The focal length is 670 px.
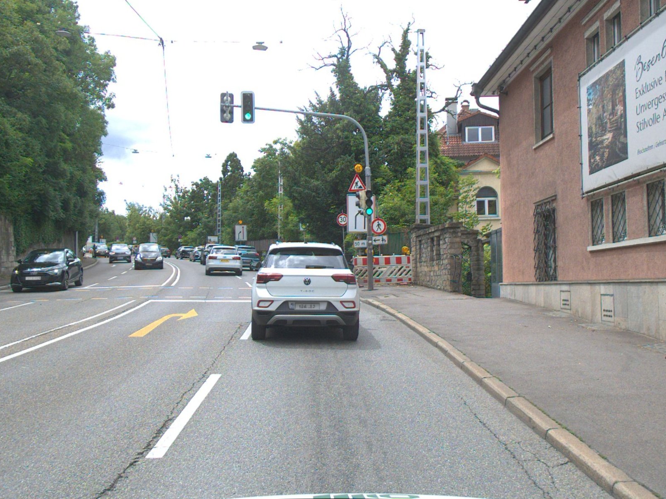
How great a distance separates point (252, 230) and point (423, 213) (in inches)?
1607

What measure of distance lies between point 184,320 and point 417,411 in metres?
8.52

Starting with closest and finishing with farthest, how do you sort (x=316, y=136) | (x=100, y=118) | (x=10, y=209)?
(x=10, y=209)
(x=316, y=136)
(x=100, y=118)

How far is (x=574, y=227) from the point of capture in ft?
43.6

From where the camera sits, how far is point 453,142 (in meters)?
41.7

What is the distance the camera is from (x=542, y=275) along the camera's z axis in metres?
15.3

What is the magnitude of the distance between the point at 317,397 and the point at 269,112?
16608 millimetres

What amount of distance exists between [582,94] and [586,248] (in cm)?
278

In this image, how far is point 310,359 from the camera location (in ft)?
31.7

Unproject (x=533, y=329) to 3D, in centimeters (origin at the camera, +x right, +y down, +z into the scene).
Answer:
(343, 131, 1151)

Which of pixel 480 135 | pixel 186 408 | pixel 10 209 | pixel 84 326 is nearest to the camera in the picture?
pixel 186 408

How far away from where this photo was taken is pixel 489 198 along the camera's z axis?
3933 cm

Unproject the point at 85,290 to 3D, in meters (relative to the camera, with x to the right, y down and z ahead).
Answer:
(-9.18, 1.43, 24.94)

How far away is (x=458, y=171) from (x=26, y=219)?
22.9m

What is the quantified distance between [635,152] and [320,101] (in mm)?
27783

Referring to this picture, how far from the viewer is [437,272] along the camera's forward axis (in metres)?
21.3

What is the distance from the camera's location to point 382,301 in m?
18.2

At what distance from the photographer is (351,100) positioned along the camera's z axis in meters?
35.6

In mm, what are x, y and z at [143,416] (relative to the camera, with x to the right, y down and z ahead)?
(-1788, 1500, 6338)

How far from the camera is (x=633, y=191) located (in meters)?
10.8

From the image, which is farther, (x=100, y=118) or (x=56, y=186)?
(x=100, y=118)

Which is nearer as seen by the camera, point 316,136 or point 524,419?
point 524,419

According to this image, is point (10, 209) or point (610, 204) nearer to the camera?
point (610, 204)
